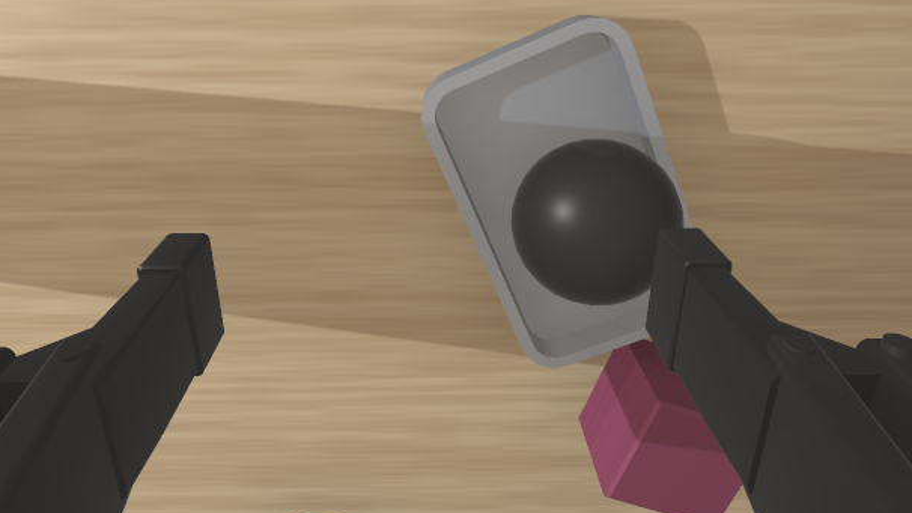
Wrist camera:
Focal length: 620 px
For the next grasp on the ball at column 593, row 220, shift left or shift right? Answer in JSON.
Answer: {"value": "right"}
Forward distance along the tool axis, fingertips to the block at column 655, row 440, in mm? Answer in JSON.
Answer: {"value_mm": 52}
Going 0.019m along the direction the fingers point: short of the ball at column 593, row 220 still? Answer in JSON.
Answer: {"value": true}
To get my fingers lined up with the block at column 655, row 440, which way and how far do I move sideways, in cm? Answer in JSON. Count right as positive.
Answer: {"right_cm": 8}
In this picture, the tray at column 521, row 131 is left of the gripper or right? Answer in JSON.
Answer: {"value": "right"}
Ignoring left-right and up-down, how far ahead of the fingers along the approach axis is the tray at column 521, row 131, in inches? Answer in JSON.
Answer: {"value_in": 4}
